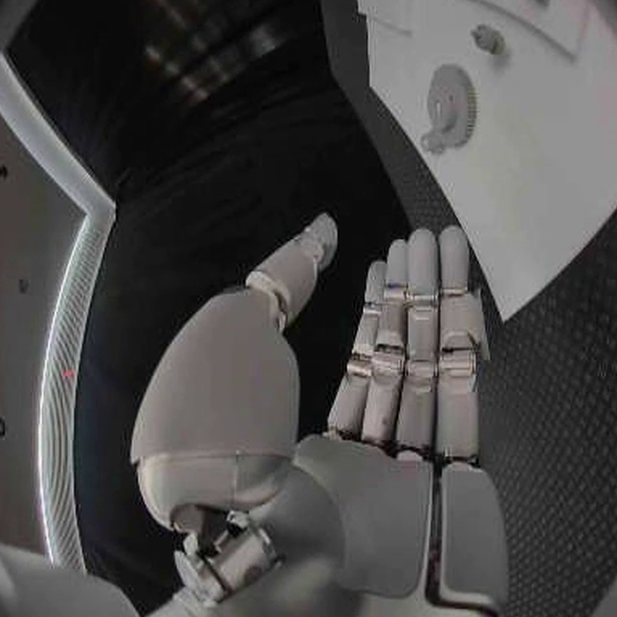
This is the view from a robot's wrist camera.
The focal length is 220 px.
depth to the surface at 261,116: 1153 mm.
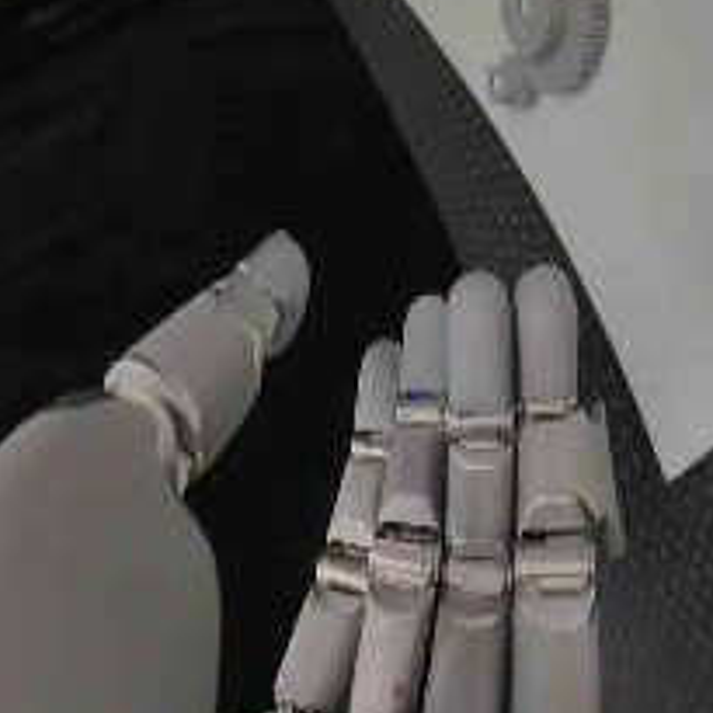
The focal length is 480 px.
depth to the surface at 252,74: 1083 mm.
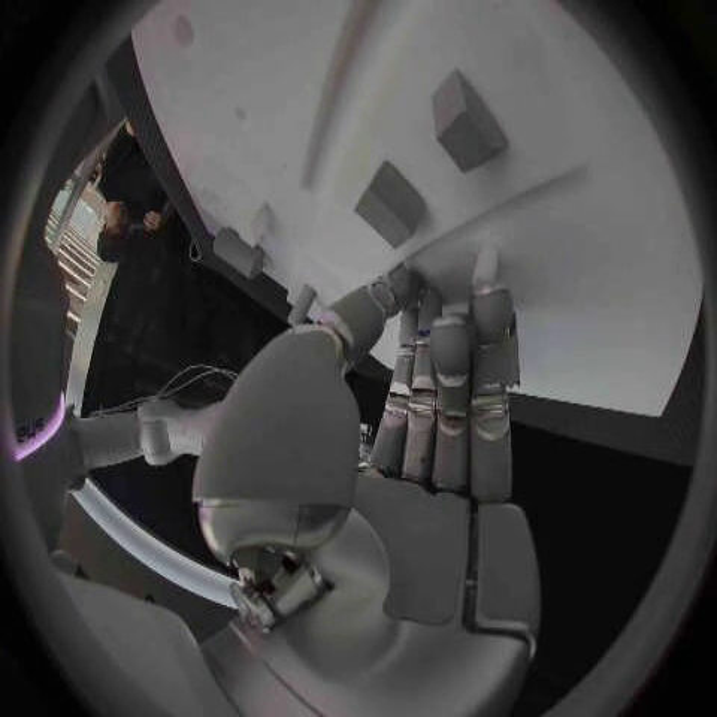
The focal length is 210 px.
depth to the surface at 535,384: 140 mm.
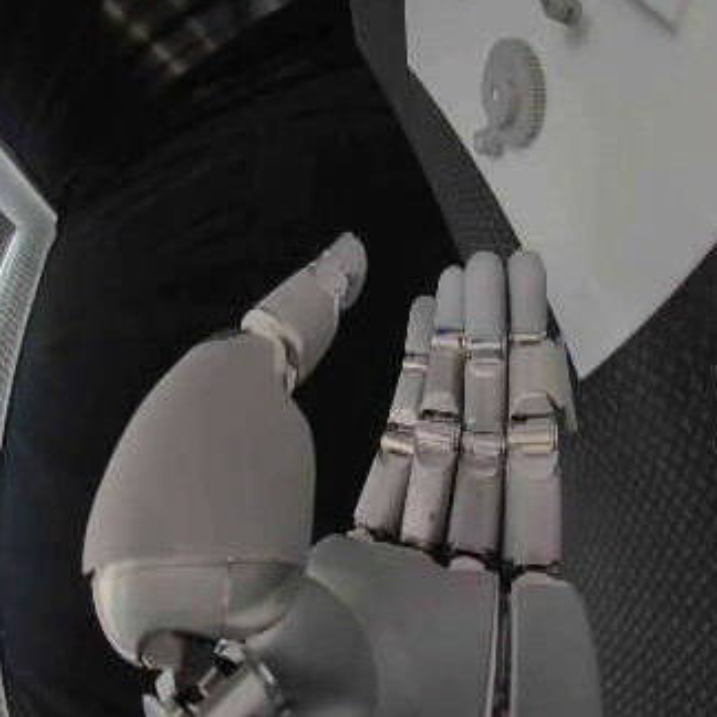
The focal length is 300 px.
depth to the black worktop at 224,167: 996 mm.
